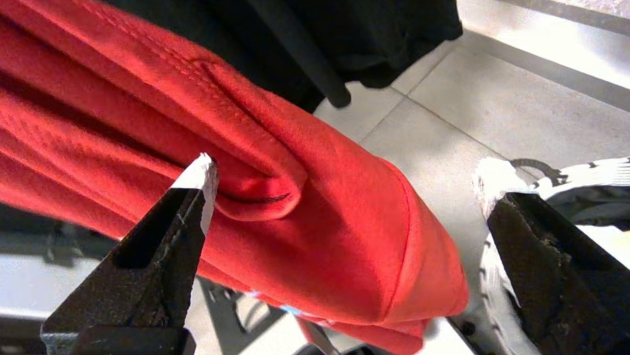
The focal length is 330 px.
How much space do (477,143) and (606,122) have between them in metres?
0.277

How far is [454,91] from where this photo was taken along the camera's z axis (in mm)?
1028

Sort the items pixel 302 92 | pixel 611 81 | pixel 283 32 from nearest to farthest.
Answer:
pixel 283 32, pixel 302 92, pixel 611 81

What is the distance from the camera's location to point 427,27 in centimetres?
47.1

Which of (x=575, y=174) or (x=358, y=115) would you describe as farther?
(x=358, y=115)

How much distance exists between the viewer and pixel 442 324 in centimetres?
55.7

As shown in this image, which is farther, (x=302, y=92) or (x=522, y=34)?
(x=522, y=34)

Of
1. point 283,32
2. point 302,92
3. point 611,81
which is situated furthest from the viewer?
point 611,81

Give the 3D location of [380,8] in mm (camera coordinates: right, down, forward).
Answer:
(80, -207, 407)

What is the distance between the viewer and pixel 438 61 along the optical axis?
1108 millimetres

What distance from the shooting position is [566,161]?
756 millimetres

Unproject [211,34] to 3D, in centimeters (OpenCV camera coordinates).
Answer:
(-11.6, -16.0, 37.6)

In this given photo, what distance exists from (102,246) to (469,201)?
2.651 feet

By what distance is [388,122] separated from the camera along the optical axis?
1137 mm

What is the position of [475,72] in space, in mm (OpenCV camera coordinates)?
(491, -320, 1009)

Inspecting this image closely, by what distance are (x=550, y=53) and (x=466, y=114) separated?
0.801 feet

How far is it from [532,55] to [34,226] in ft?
3.553

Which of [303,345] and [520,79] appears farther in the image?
[520,79]

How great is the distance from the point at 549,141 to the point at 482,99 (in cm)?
22.8

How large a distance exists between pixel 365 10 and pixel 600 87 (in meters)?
0.719

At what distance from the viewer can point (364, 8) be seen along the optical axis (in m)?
0.400

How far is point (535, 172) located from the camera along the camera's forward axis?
49.0cm

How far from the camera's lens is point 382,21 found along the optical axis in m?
0.420
